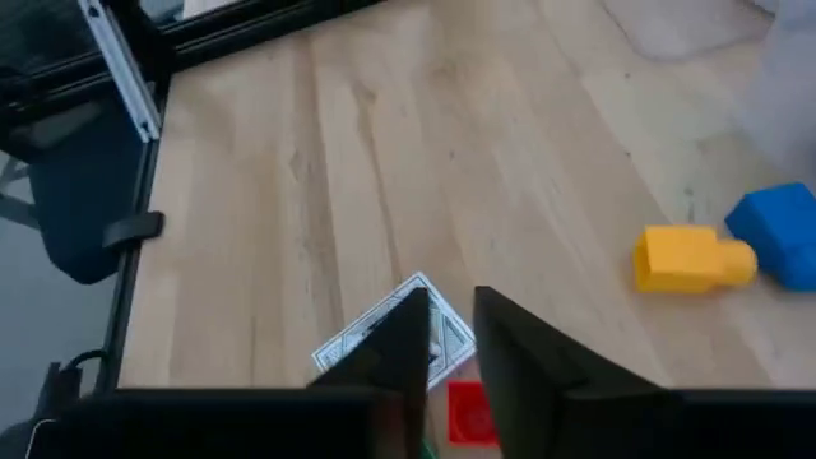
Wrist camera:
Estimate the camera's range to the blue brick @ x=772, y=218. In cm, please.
Around 23.4 cm.
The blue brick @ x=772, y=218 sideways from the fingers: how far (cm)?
It comes to 19.7 cm right.
